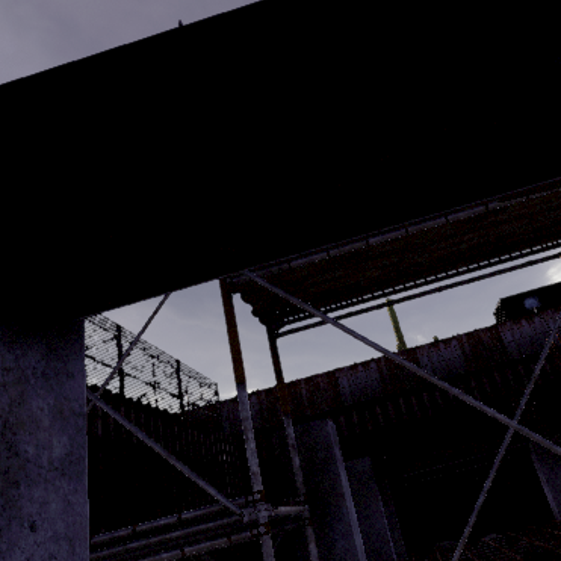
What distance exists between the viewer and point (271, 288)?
13.5 feet

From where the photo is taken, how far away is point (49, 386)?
44.7 inches

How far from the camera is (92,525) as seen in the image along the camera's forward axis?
10.6 meters

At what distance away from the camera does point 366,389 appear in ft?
73.0

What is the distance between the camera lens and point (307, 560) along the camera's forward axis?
4.83m

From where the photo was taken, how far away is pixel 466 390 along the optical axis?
18.8 m

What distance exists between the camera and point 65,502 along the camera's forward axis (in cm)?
107

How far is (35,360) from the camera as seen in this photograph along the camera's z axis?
1121 millimetres

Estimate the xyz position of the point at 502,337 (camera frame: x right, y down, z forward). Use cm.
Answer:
(1050, 273, 2152)

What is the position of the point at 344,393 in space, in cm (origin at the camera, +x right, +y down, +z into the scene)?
(313, 542, 2246)

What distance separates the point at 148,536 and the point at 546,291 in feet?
93.2

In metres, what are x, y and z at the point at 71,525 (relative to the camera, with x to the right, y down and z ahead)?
(-0.43, 0.52, 1.06)

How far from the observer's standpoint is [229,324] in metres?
4.11

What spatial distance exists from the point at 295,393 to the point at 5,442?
2275cm

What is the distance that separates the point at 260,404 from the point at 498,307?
1560cm
